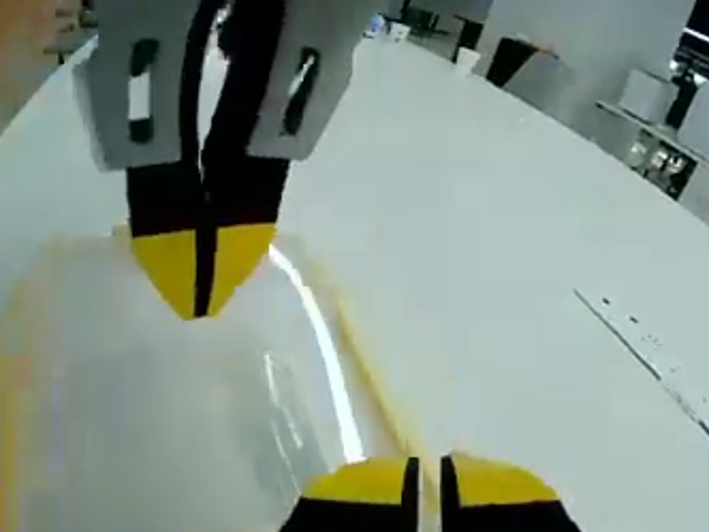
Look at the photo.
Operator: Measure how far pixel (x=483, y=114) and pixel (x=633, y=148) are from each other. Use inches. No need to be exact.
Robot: 104 in
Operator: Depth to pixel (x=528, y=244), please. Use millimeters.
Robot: 434 mm
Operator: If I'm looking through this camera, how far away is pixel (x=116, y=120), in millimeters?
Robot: 92 mm
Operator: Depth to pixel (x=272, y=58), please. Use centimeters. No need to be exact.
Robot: 10 cm
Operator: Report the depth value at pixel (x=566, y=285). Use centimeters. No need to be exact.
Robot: 39 cm
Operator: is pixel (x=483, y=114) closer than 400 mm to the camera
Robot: No
